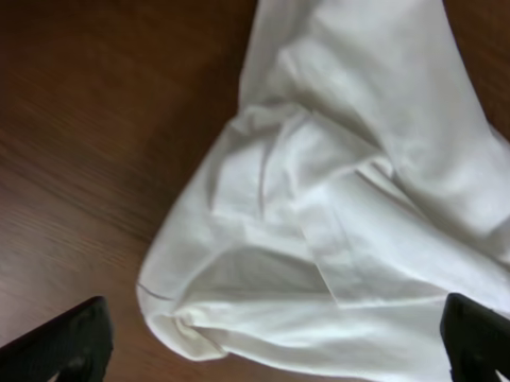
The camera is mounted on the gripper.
Left or right: where is the cloth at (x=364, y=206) relative to the jaws?
Right!
Would the gripper still be short of the cloth after advancing 4.2 centimeters in the direction it points?
yes
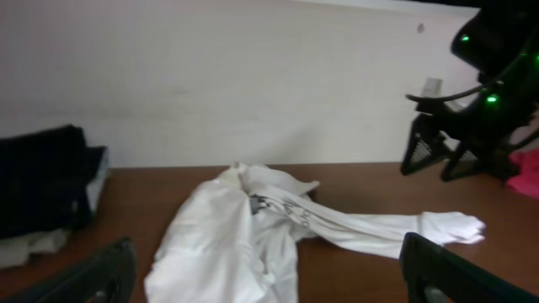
Left or right: where is the cloth at (x=248, y=214) relative to the jaws?
Left!
Would the gripper still be short of the cloth at (x=248, y=214) after advancing 10 centimeters in the direction it points?
yes
